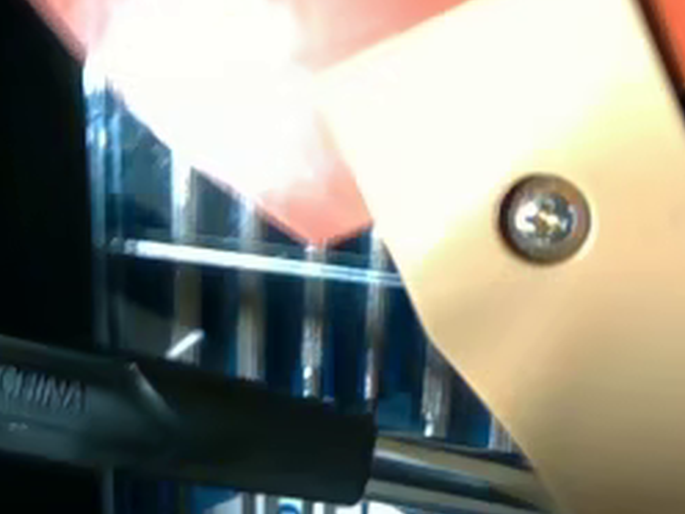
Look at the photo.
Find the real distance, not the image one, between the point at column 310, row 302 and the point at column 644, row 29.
74 millimetres.
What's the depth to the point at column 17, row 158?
150 millimetres.
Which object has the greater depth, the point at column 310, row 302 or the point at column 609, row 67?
The point at column 310, row 302.
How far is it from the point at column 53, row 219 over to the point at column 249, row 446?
59 millimetres.
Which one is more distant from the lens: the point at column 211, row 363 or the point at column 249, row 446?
The point at column 211, row 363.
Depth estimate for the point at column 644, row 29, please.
80 millimetres.
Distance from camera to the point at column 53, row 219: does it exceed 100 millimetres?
Yes.
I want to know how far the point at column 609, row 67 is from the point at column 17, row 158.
104 millimetres.
